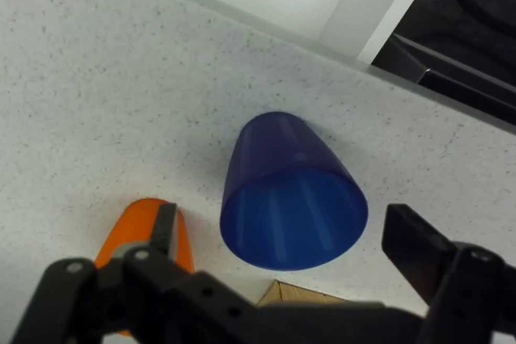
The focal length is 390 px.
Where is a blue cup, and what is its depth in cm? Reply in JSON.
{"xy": [293, 214], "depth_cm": 22.9}
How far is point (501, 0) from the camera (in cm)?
99.5
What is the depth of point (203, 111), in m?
0.251
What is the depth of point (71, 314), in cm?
9.1
